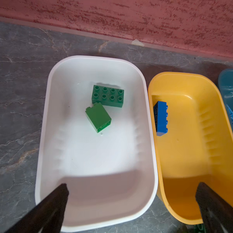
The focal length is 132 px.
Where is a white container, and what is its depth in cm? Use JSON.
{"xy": [43, 124], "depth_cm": 18.6}
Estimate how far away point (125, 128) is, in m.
0.275
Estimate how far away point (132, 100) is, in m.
0.284
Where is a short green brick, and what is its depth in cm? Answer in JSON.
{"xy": [97, 116], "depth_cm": 23.7}
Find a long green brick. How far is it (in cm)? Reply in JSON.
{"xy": [107, 95], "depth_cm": 26.8}
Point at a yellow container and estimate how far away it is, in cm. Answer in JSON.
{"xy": [179, 75], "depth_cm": 27.5}
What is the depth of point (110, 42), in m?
0.340
